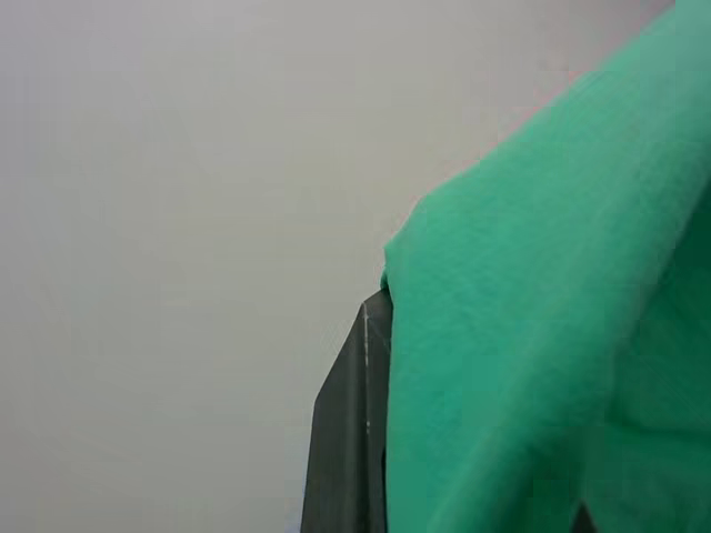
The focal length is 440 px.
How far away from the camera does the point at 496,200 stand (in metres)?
0.078

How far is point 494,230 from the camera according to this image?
74 mm

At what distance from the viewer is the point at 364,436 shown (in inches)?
2.55

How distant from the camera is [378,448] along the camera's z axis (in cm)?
6.5

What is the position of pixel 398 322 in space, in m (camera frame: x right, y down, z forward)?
(0.007, 0.010, 0.072)

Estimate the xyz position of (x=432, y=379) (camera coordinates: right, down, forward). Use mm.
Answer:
(12, 17, 66)

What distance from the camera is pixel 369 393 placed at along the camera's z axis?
6.7cm

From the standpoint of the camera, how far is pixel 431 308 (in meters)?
0.070

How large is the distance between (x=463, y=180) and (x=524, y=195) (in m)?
0.014

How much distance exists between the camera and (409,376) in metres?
0.068

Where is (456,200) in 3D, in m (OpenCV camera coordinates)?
(0.018, -0.012, 0.081)

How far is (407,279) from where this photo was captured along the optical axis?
75mm

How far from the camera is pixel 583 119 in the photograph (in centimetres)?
8.6
